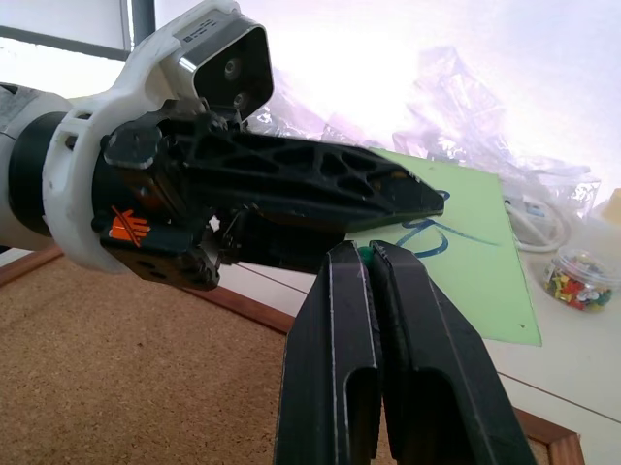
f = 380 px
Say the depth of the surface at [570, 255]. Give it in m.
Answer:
0.37 meters
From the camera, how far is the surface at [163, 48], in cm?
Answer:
13 centimeters
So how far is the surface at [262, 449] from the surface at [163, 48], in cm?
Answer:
19 centimeters
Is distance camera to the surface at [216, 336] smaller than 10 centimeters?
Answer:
no
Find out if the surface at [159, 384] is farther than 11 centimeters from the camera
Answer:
yes
